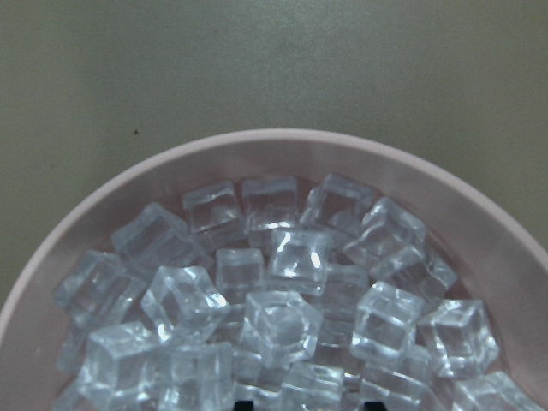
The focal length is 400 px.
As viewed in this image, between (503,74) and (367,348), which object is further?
(503,74)

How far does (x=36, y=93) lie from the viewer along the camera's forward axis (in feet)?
0.77

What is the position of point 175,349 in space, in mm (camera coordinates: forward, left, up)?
(168, 42, -62)

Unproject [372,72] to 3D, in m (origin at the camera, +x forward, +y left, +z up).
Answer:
(0.218, -0.054, 0.073)

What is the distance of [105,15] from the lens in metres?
0.23

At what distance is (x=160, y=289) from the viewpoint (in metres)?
0.18

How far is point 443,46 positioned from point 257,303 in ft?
0.55

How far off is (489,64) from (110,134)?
0.21 metres

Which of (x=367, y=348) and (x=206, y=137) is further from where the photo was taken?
(x=206, y=137)

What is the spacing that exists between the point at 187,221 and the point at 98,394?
0.08 m

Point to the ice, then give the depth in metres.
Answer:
[283, 324], 0.168 metres

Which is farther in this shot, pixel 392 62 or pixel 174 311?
pixel 392 62

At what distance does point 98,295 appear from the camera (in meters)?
0.18

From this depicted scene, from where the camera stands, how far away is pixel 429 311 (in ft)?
0.59

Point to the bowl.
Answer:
(283, 141)

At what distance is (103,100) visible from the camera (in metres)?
0.23

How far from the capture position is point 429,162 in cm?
21.3

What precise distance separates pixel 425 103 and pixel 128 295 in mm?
180

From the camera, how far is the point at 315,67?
8.70 inches
